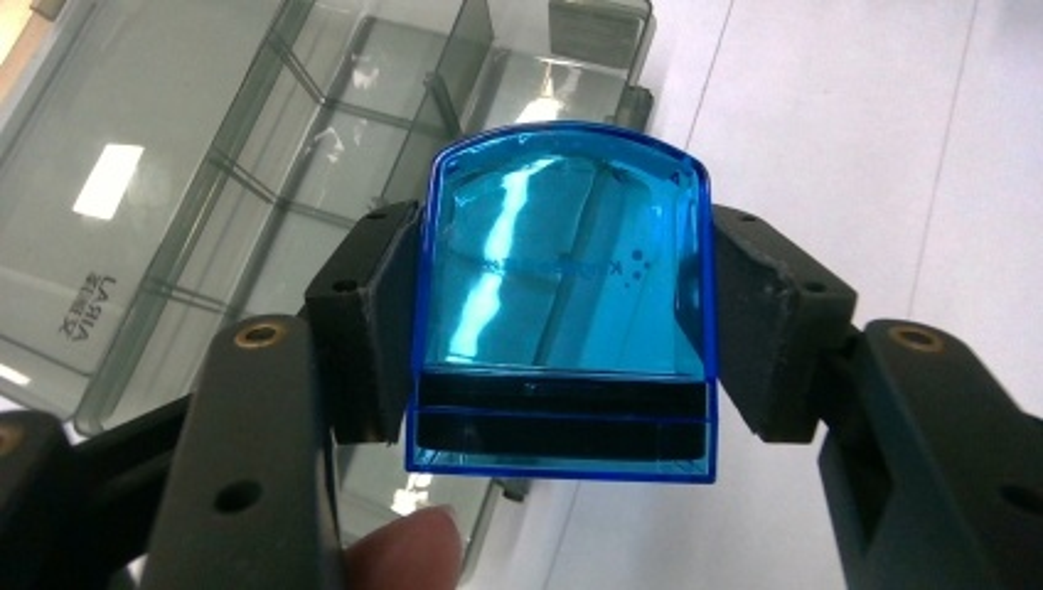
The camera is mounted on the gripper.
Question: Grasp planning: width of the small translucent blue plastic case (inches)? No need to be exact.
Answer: 2

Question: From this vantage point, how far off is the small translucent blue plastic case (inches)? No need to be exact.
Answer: 3

